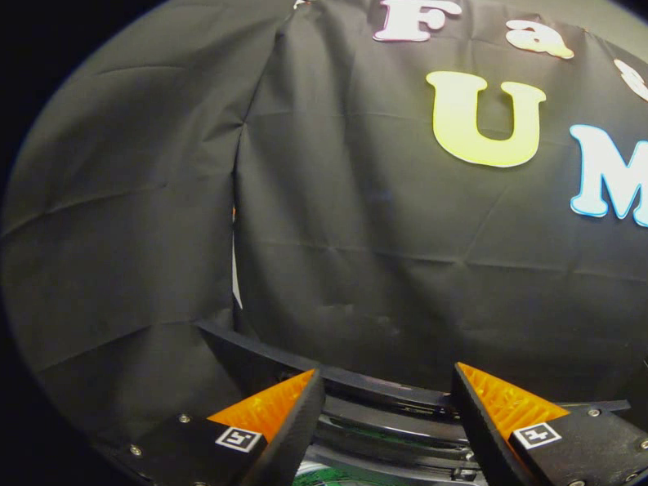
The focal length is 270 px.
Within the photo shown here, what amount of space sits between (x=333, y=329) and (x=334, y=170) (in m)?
0.46

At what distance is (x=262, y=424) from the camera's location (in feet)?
0.28

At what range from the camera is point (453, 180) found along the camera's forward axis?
56.5 cm

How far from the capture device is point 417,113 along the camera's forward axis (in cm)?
57.9

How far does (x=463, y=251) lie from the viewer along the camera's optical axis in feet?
1.85

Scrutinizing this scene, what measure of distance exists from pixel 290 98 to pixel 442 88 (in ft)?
1.32

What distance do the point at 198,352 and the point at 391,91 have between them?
0.93 meters

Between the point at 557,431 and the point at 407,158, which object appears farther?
the point at 407,158

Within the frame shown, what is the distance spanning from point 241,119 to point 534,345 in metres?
1.06

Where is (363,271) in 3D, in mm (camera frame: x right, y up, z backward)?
(94, -79, -641)

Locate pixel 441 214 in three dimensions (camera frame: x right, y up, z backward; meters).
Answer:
(0.268, 0.080, -0.574)

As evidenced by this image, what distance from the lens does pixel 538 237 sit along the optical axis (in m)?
0.49

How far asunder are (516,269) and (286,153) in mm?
657

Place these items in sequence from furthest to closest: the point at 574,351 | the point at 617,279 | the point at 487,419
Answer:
the point at 574,351 → the point at 617,279 → the point at 487,419

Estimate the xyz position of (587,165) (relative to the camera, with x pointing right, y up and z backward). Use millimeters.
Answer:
(647, 263, -410)

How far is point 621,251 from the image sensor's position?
363 mm

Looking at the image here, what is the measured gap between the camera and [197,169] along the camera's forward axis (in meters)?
0.58

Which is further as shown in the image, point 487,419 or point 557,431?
point 487,419

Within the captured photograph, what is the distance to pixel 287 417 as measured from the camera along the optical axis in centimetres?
9.2

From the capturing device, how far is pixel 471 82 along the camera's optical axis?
0.52m

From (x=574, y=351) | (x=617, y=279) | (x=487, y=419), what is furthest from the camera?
(x=574, y=351)

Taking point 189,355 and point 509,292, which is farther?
point 189,355

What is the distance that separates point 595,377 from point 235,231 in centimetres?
119.7
